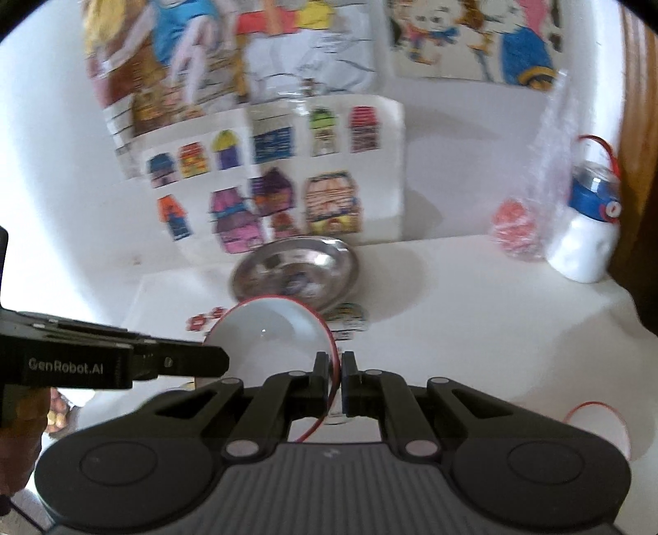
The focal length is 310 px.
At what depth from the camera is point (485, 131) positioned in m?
0.338

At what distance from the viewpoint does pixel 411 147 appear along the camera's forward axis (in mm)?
363

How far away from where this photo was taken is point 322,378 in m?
0.105

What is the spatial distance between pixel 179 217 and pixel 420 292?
36.5cm

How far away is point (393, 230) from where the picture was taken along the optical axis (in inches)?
17.13

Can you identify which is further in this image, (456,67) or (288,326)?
(456,67)

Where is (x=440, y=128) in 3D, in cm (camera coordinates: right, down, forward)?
(14.0, -20.5, 34.1)

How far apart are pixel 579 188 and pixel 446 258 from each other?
214mm

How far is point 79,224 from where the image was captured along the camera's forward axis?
0.407m

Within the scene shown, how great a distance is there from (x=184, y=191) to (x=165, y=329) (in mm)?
197

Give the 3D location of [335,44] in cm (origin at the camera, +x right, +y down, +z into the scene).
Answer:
(0.4, -28.0, 27.3)

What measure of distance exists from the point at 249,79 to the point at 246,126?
0.206 ft

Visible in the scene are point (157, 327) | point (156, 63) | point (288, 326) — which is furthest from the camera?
point (157, 327)

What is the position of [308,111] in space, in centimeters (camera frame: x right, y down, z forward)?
(-2.9, -21.3, 32.9)

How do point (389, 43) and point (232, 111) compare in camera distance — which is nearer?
point (389, 43)

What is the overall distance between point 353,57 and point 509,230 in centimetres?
30.1

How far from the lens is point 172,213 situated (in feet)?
1.352

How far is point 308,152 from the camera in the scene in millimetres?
367

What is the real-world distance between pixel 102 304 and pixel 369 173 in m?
0.613

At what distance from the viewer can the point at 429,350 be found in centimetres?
30.0

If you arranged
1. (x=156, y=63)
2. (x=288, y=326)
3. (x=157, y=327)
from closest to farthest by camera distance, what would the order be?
1. (x=288, y=326)
2. (x=156, y=63)
3. (x=157, y=327)

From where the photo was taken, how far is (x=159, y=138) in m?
0.334

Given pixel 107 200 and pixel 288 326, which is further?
pixel 107 200
